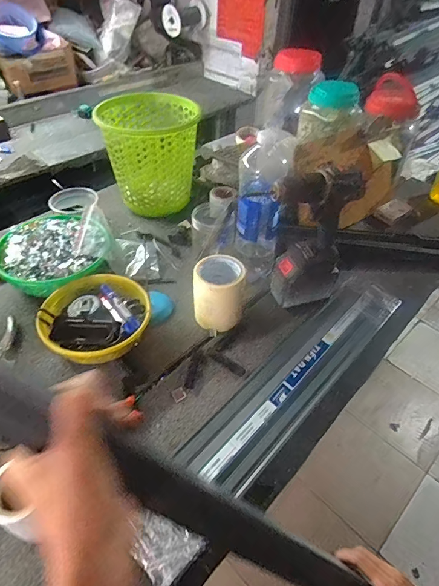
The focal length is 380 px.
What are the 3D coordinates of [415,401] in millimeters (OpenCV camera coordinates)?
(955, 528, 1838)

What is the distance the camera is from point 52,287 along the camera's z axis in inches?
28.72

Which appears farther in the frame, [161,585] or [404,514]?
[404,514]

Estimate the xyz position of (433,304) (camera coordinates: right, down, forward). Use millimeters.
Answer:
(1341, 70, 2361)

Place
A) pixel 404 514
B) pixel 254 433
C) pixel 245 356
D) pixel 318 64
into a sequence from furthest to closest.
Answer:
pixel 404 514 → pixel 318 64 → pixel 245 356 → pixel 254 433

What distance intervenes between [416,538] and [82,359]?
148.4cm

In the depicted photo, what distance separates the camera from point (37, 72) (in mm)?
1557

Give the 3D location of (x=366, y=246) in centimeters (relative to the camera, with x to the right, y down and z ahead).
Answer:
(35.8, -11.4, 91.7)

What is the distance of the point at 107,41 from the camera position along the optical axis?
1649mm

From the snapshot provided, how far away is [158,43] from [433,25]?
1249 millimetres

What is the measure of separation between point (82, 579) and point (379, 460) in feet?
5.486

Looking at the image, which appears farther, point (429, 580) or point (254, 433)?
point (429, 580)

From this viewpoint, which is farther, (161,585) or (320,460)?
(320,460)

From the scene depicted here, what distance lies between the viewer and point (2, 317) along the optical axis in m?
0.747

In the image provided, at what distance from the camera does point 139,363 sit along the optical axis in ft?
2.241

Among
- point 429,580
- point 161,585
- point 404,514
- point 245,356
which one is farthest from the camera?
point 404,514

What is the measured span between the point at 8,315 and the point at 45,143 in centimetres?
103.6

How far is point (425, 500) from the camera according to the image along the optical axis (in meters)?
1.516

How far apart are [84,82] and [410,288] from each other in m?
1.634

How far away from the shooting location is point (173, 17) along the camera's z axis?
5.491 ft

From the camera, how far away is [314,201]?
61.5cm

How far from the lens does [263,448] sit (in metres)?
0.570

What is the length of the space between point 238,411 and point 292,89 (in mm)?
938
